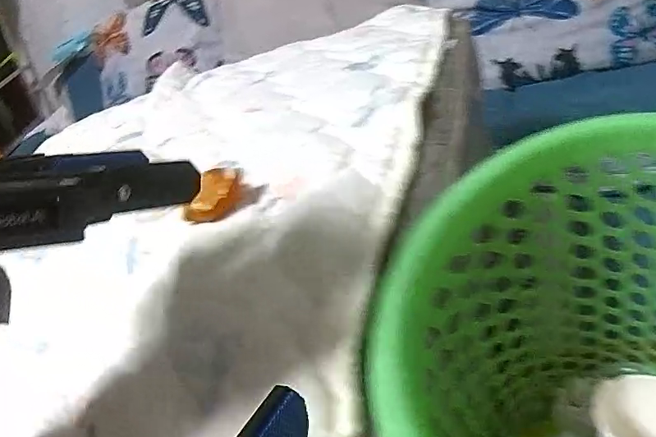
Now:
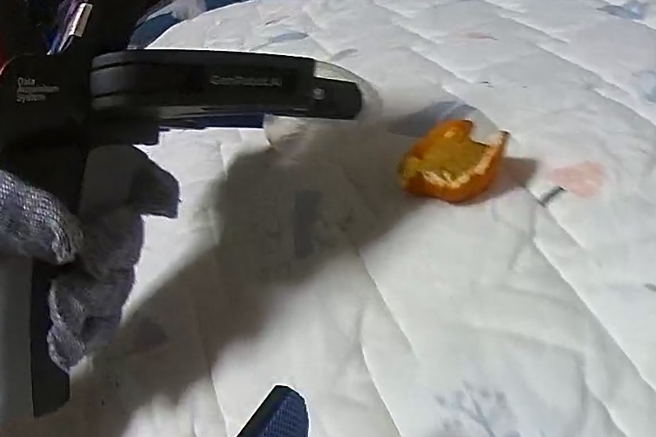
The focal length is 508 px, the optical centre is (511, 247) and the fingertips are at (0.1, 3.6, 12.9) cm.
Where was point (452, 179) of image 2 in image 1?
[209, 205]
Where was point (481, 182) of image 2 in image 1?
[227, 204]
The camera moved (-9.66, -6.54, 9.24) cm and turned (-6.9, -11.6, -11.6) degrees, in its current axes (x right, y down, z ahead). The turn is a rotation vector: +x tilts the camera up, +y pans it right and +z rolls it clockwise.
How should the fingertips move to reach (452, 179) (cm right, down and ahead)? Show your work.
Match in image 1: (209, 205)
Lens distortion: too large to triangulate
Depth ~ 21.1 cm
Right of the camera = (x - centre x) * depth / focal length = (452 - 511) * 21.1 / 508 = -2.5 cm
Down from the camera = (y - centre y) * depth / focal length = (179 - 247) * 21.1 / 508 = -2.8 cm
From the fingertips = (right, down, depth) - fingertips = (-2.5, -2.8, 21.1) - (0.1, 3.6, 12.9) = (-2.6, -6.4, 8.2) cm
If I closed now, would that point be between the fingertips? no
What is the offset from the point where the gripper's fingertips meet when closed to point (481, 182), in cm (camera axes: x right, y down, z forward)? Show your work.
Match in image 1: (227, 204)
Lens distortion: too large to triangulate
Depth ~ 21.5 cm
Right of the camera = (x - centre x) * depth / focal length = (481 - 511) * 21.5 / 508 = -1.3 cm
Down from the camera = (y - centre y) * depth / focal length = (182 - 247) * 21.5 / 508 = -2.8 cm
From the fingertips = (right, down, depth) - fingertips = (-1.3, -2.8, 21.5) - (0.1, 3.6, 12.9) = (-1.4, -6.4, 8.6) cm
If I closed now, would that point be between the fingertips? no
